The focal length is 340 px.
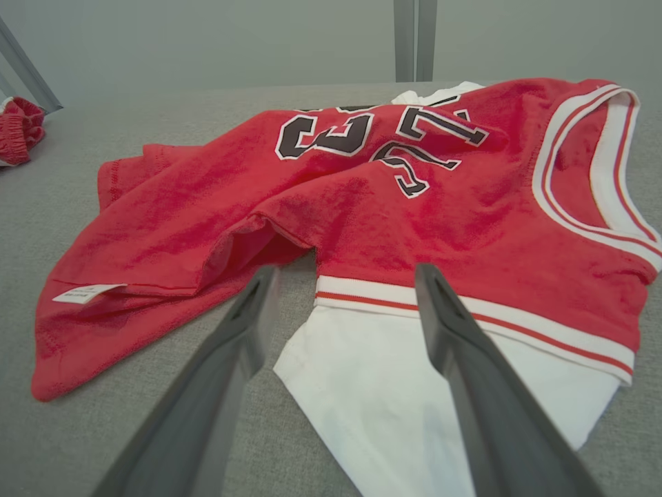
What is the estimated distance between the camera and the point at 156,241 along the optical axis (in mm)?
244

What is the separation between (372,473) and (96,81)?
3.571 ft

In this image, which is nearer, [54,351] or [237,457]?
[237,457]

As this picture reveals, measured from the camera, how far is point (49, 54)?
32.82 inches

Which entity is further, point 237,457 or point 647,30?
point 647,30

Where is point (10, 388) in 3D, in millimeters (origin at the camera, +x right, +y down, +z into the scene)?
(-211, 93, 216)

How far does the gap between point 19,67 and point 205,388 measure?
1.201 metres

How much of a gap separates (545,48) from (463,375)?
0.730m

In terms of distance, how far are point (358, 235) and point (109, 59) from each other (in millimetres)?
932

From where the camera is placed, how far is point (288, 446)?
168mm

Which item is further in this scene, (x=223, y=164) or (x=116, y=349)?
(x=223, y=164)

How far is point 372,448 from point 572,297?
5.10 inches

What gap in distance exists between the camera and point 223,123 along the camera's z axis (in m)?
0.382

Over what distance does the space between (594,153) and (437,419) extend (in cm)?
22.0

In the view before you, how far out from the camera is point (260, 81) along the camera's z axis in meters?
0.762

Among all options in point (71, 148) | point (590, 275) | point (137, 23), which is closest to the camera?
point (590, 275)

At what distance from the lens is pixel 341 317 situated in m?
0.195

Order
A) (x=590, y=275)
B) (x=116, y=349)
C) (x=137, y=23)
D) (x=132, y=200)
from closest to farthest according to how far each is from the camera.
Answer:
(x=590, y=275)
(x=116, y=349)
(x=132, y=200)
(x=137, y=23)

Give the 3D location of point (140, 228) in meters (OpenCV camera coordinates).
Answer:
(-0.140, -0.014, 0.249)

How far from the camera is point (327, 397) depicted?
171 millimetres

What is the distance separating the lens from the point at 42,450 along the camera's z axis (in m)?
0.192

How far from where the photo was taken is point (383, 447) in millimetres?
158

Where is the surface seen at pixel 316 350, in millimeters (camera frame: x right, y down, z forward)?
(-7, 56, 186)
